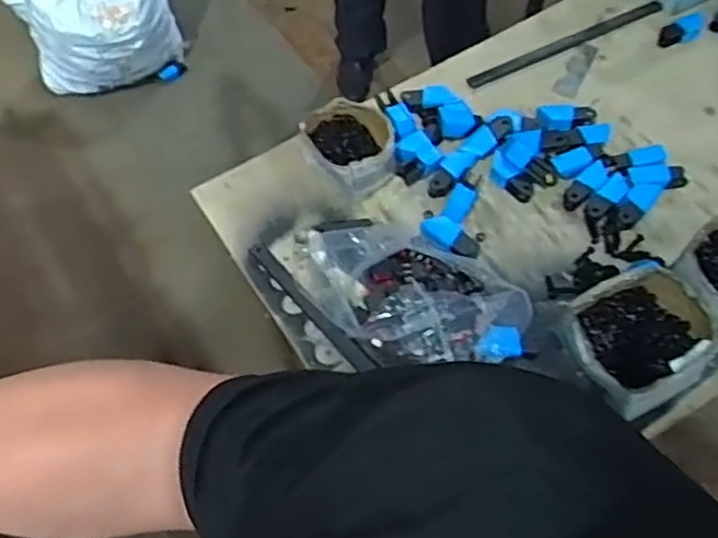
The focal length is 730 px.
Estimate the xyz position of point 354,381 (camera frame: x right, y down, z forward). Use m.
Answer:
(-0.003, 0.058, 0.376)

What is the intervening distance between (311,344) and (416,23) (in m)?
1.69

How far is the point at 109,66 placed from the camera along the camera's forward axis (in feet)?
6.98

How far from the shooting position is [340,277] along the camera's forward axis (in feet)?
3.05

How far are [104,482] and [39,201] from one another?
172.6 centimetres

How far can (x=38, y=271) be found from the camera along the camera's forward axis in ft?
6.02

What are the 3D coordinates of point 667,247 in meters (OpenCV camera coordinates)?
(0.431, -0.030, 1.020)

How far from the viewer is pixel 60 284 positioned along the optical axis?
1.81 metres

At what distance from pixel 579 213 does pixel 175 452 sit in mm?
746

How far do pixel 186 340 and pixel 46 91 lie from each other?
104.3cm

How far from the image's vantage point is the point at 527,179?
1.03 meters

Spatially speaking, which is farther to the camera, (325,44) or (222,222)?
(325,44)

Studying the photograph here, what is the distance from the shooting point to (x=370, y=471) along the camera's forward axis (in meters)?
0.29

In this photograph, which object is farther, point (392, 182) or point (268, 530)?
point (392, 182)

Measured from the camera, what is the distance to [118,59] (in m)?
2.12

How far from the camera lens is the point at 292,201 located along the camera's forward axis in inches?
40.37

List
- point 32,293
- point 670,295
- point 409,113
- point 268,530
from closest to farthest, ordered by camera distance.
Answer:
point 268,530, point 670,295, point 409,113, point 32,293

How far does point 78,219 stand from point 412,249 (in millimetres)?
1281

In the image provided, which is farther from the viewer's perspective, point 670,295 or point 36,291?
point 36,291

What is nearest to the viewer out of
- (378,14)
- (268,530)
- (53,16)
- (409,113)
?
(268,530)

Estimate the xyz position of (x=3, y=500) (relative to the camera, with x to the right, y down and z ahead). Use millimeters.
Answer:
(-204, 133, 419)

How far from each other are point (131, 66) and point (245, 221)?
138.4cm

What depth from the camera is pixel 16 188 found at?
220.9 centimetres
